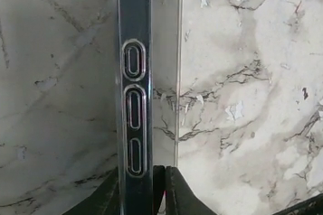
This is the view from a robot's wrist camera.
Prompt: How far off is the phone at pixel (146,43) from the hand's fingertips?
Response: approximately 6.7 cm

